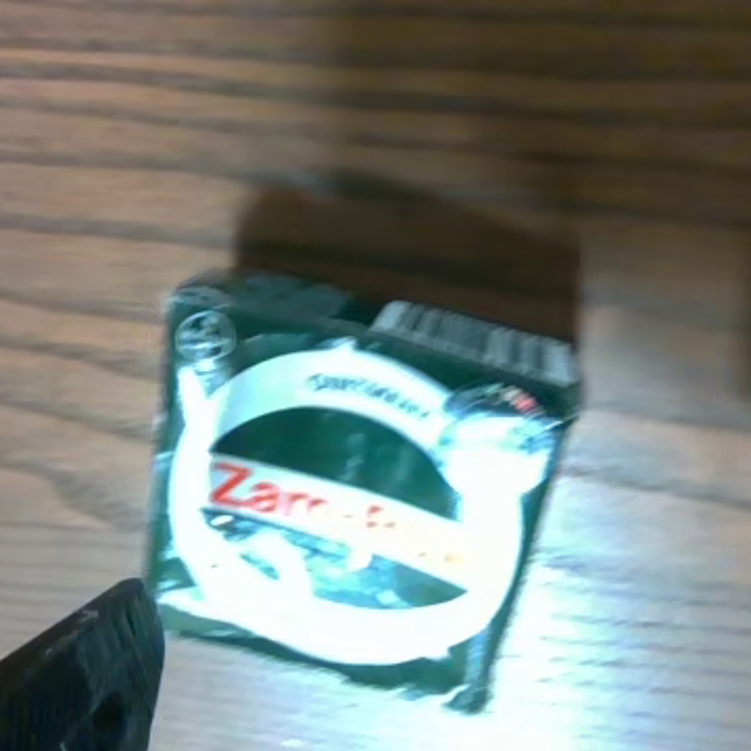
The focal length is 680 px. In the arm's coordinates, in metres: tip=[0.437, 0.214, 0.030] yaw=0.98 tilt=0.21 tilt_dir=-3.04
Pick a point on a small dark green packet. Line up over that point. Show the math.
Small dark green packet: at (353, 501)
Spot straight below the gripper: (439, 621)
Offset right in the picture ≈ -0.011 m
Offset up in the picture ≈ 0.018 m
Picture right, in the arm's axes = (cos(yaw), sin(yaw)) = (cos(0.98), sin(0.98)) = (0.557, 0.830)
Picture up, in the arm's axes = (-sin(yaw), cos(yaw)) = (-0.830, 0.557)
Move = offset right × picture right + offset up × picture up = -0.011 × (0.557, 0.830) + 0.018 × (-0.830, 0.557) = (-0.021, 0.001) m
Goal = tip + move = (0.437, 0.214) + (-0.021, 0.001) = (0.416, 0.215) m
Length of the move = √((-0.021)² + 0.001²) = 0.021 m
Lined up before moving (within 0.02 m)? 0.021 ≥ 0.02, so no
